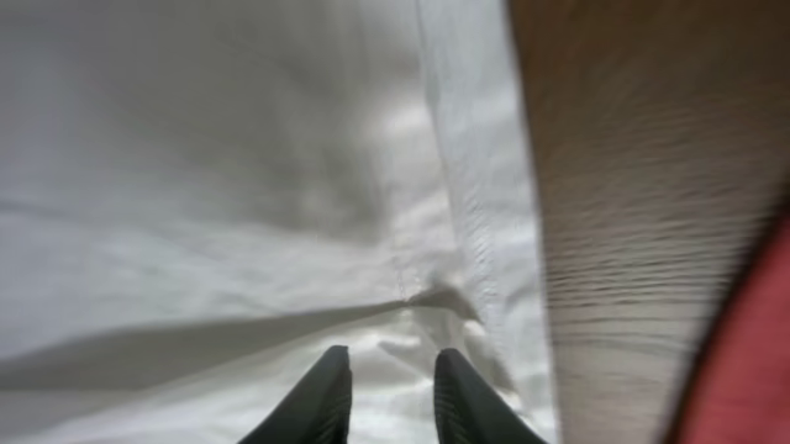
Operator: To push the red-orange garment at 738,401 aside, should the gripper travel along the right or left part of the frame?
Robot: right
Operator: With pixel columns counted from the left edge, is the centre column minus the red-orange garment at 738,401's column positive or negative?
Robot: negative
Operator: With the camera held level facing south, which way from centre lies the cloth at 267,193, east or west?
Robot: east
